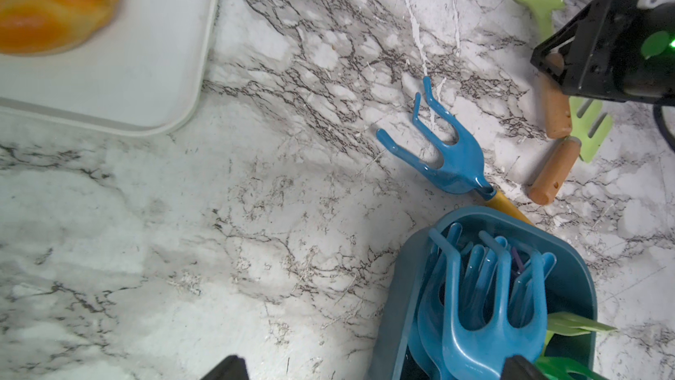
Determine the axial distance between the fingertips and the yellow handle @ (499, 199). about 6.5 in
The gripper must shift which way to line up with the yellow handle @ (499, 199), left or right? right
